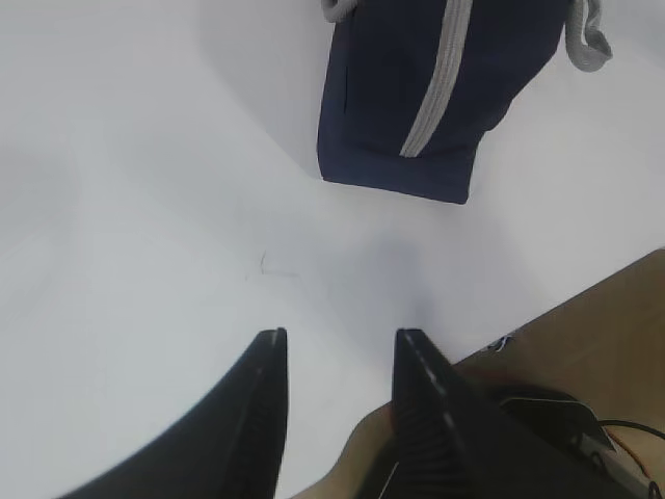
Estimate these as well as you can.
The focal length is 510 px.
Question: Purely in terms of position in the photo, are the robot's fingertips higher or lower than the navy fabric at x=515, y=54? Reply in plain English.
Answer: The robot's fingertips are lower in the photo.

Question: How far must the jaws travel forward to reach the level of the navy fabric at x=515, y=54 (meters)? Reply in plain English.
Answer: Along the gripper's pointing direction, the navy fabric at x=515, y=54 lies ahead of the fingertips by 0.248 m.

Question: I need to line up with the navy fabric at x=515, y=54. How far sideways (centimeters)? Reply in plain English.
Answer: The TCP must translate sideways to align with the navy fabric at x=515, y=54, by 11.3 cm to the right.

